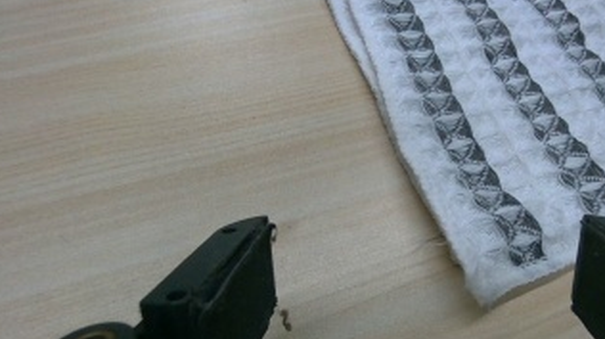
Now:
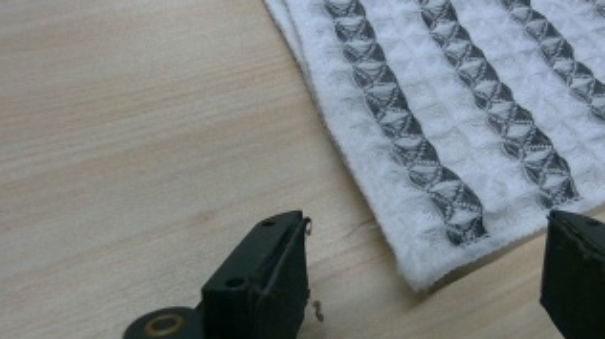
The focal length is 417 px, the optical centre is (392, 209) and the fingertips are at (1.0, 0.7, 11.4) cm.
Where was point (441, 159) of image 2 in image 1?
[502, 185]
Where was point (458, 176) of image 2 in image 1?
[518, 201]
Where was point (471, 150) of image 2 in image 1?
[531, 178]
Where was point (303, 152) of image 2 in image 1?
[376, 171]
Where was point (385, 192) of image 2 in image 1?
[454, 213]
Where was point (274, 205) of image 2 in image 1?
[350, 219]
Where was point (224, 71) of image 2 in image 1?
[301, 95]
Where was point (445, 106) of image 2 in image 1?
[506, 136]
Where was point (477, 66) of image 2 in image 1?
[536, 100]
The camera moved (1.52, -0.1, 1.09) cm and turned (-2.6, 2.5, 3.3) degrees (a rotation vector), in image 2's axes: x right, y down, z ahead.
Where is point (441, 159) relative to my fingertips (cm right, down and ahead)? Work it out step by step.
In image 1: (502, 185)
Lens distortion: small
With the camera's turn undone = (502, 185) rotated by (2.6, -2.5, -3.3) degrees = (481, 161)
Shift in x = 481 − 441 = 40 px
Pixels from centre = 481 − 392 = 89 px
Depth = (focal length × move right − pixels from centre × move ahead) ÷ shift = (417 × 1.52 − 89 × 1.09) ÷ 40 = (633.84 − 97.01) ÷ 40 = 536.83 ÷ 40 = 13.4 cm
Right of the camera = (x − centre x) × depth ÷ focal length = (441 − 392) × 13.4 ÷ 417 = 1.6 cm
Down from the camera = (y − centre y) × depth ÷ focal length = (159 − 209) × 13.4 ÷ 417 = -1.6 cm
Offset = (right, down, depth) − fingertips = (1.6, -1.6, 13.4) − (1.0, 0.7, 11.4) = (0.6, -2.3, 2.0) cm
Would closing now pinch that exact spot? no
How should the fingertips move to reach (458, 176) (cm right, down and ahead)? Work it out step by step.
In image 1: (518, 201)
Lens distortion: small
With the camera's turn undone = (518, 201) rotated by (2.6, -2.5, -3.3) degrees = (497, 176)
Shift in x = 497 − 458 = 39 px
Pixels from centre = 497 − 392 = 105 px
Depth = (focal length × move right − pixels from centre × move ahead) ÷ shift = (417 × 1.52 − 105 × 1.09) ÷ 39 = (633.84 − 114.45) ÷ 39 = 519.39 ÷ 39 = 13.3 cm
Right of the camera = (x − centre x) × depth ÷ focal length = (458 − 392) × 13.3 ÷ 417 = 2.1 cm
Down from the camera = (y − centre y) × depth ÷ focal length = (176 − 209) × 13.3 ÷ 417 = -1.1 cm
Offset = (right, down, depth) − fingertips = (2.1, -1.1, 13.3) − (1.0, 0.7, 11.4) = (1.1, -1.8, 1.9) cm
Would closing now pinch that exact spot? no
